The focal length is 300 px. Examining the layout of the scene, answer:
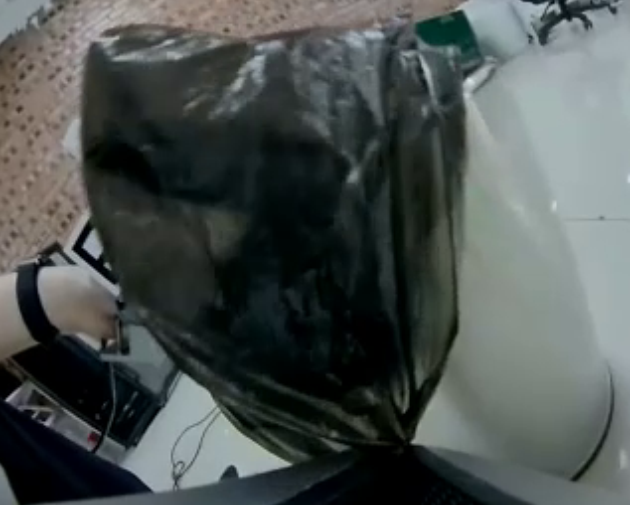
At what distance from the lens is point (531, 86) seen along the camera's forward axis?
1027 mm

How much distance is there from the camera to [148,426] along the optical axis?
4.857 ft

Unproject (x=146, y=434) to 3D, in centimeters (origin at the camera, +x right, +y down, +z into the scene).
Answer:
(-96.5, 91.5, 142.7)

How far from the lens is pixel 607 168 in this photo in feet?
1.222

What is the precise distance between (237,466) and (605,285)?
733 millimetres

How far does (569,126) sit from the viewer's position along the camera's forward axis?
569mm

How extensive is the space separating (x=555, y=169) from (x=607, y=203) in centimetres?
19.2

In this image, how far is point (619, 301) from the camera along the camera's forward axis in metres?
0.220

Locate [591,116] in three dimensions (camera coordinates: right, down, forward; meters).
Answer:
(0.655, -0.383, 0.528)

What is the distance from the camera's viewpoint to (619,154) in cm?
37.0

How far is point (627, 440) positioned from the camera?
0.129 metres

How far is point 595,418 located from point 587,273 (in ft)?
0.698

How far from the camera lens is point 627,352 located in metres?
0.178

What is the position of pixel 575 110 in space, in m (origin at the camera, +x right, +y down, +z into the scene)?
(0.684, -0.438, 0.608)

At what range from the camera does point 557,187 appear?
0.445 m

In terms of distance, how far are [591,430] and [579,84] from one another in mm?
1138
